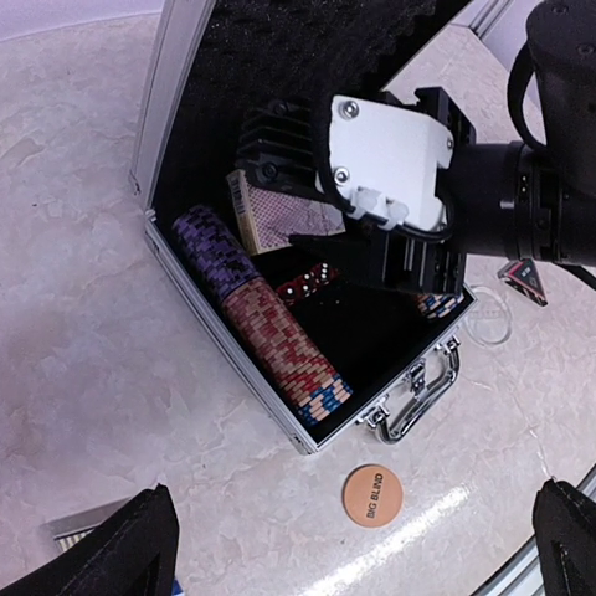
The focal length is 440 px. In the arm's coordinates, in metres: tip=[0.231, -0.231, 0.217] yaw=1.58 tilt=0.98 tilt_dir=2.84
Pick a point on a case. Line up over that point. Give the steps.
Case: pixel (374, 334)
Spot straight below the gripper: (227, 502)
Error right in the picture: about 0.108 m
Error up in the picture: about 0.134 m
Picture right, in the arm's axes = (cos(yaw), sin(yaw)) = (cos(1.58), sin(1.58)) = (-0.009, 1.000)
Picture up, in the arm's axes = (-sin(yaw), cos(yaw)) = (-1.000, -0.009)
Move = error right * picture right + error up * picture up = 0.108 * (-0.009, 1.000) + 0.134 * (-1.000, -0.009) = (-0.135, 0.107) m
Goal = tip + move = (0.231, -0.231) + (-0.135, 0.107) = (0.096, -0.124) m
Length of the move = sqrt((-0.135)^2 + 0.107^2) = 0.172 m
Already lined up (within 0.02 m)? 0.172 >= 0.02, so no
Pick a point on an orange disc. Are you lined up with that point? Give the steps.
Orange disc: pixel (374, 489)
Spot straight below the gripper: (227, 502)
Error right in the picture: about 0.108 m
Error up in the picture: about 0.011 m
Picture right, in the arm's axes = (cos(yaw), sin(yaw)) = (cos(1.58), sin(1.58)) = (-0.009, 1.000)
Picture up, in the arm's axes = (-sin(yaw), cos(yaw)) = (-1.000, -0.009)
Move = error right * picture right + error up * picture up = 0.108 * (-0.009, 1.000) + 0.011 * (-1.000, -0.009) = (-0.012, 0.108) m
Goal = tip + move = (0.231, -0.231) + (-0.012, 0.108) = (0.219, -0.123) m
Length of the move = sqrt((-0.012)^2 + 0.108^2) = 0.109 m
Lined up (within 0.02 m)? 0.109 >= 0.02, so no
